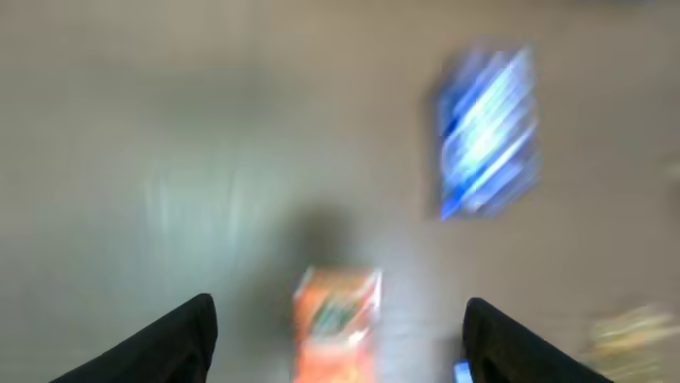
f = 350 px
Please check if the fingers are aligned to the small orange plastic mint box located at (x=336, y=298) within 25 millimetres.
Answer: Nope.
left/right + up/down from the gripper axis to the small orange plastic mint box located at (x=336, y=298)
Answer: Left 3 millimetres, then down 57 millimetres.
